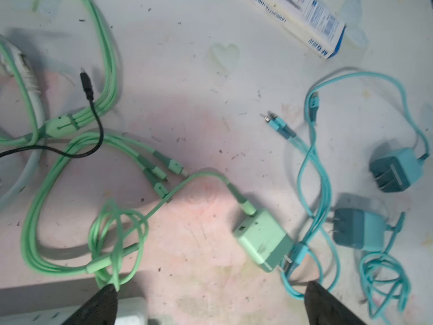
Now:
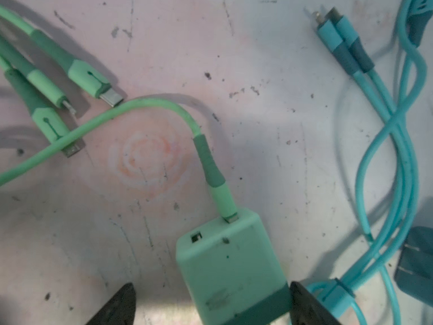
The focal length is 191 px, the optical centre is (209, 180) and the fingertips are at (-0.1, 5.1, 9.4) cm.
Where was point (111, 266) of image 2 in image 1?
[187, 250]
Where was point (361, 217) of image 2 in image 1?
[306, 208]
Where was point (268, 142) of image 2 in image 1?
[253, 177]
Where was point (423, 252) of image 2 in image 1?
[341, 220]
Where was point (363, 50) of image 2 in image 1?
[289, 128]
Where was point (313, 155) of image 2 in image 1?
[276, 180]
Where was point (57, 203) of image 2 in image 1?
[160, 222]
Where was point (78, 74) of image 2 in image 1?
[172, 166]
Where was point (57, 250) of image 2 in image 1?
[161, 245]
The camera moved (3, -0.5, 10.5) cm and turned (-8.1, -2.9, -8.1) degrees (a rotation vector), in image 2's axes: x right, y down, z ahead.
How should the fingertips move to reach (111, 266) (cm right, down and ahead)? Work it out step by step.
Match in image 1: (187, 250)
Lens distortion: small
Corrected for the turn = (187, 250) rotated by (8.1, 2.9, 8.1) degrees = (190, 218)
Shift in x = 190 - 111 = 79 px
Pixels from centre = 190 - 209 = -19 px
Depth = (focal length × move right - pixels from centre × move ahead) / shift = (191 × 3 - (-19) × 10.5) / 79 = (573 - (-199.5)) / 79 = 772.5 / 79 = 9.8 cm
Right of the camera ≈ -5.0 cm
Down from the camera ≈ 4.1 cm
From the fingertips = (right, down, depth) - fingertips = (-5.0, 4.1, 9.8) - (-0.1, 5.1, 9.4) = (-4.9, -1.0, 0.4) cm
Between the fingers? maybe
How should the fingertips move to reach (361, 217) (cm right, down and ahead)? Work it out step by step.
Match in image 1: (306, 208)
Lens distortion: small
Corrected for the turn = (306, 208) rotated by (8.1, 2.9, 8.1) degrees = (314, 195)
Shift in x = 314 - 361 = -47 px
Pixels from centre = 314 - 209 = 105 px
Depth = (focal length × move right - pixels from centre × move ahead) / shift = (191 × 3 - 105 × 10.5) / (-47) = (573 - 1102.5) / (-47) = -529.5 / (-47) = 11.3 cm
Right of the camera ≈ 9.0 cm
Down from the camera ≈ 2.0 cm
From the fingertips = (right, down, depth) - fingertips = (9.0, 2.0, 11.3) - (-0.1, 5.1, 9.4) = (9.1, -3.1, 1.9) cm
Between the fingers? no
